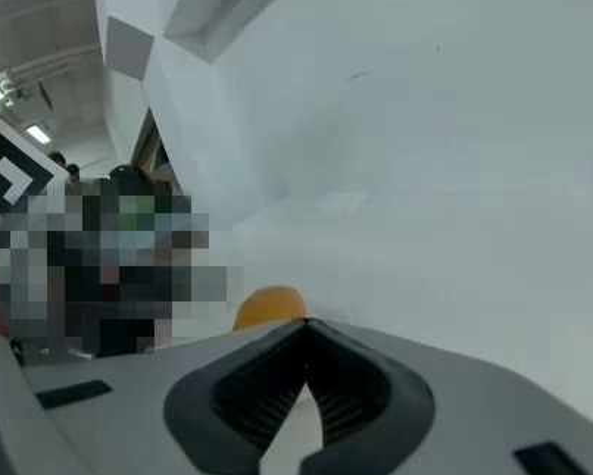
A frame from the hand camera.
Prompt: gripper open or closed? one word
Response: Closed

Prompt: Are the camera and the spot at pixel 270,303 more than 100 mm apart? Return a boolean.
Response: True

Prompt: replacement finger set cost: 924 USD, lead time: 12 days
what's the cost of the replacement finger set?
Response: 924 USD

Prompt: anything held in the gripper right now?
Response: Nothing visibly held

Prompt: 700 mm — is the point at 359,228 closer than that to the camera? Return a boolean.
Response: True

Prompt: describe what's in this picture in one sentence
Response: A dark gripper faces a plain white surface with a rounded orange object just beyond it, and people and a partly pixelated area are in the background at left.

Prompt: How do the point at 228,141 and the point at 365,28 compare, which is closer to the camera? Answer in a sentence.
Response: The point at 365,28 sits closer.

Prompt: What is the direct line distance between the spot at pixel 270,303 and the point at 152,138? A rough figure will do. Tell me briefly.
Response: ~2410 mm

